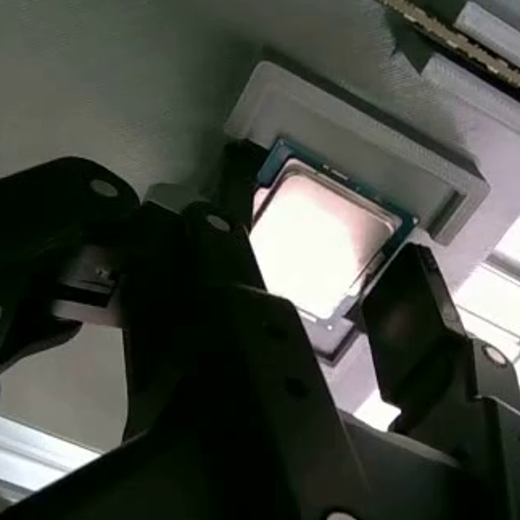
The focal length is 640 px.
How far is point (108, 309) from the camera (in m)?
0.112
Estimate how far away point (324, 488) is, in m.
0.067
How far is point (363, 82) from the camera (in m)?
0.140
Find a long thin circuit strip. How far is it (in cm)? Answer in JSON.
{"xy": [459, 44], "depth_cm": 10.9}
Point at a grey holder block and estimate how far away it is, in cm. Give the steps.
Position in the image: (430, 181)
Opposite edges: (244, 92), (475, 209)
Apparent span = √((475 − 244)² + (209 − 92)²) = 259 px
True span ≈ 5.7 cm
Depth = focal length × true span ÷ apparent span = 640 × 5.7 ÷ 259 = 14.1 cm
